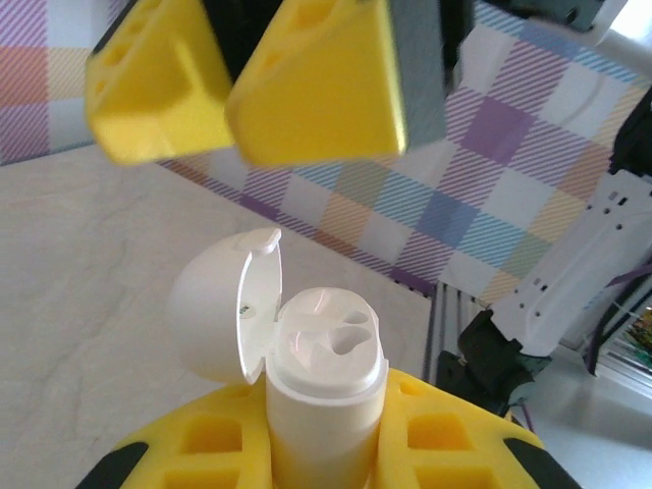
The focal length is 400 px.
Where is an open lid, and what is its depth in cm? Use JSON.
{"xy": [209, 316], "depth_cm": 6.5}
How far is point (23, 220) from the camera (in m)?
0.534
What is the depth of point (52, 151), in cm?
72.4
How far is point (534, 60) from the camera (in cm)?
60.3
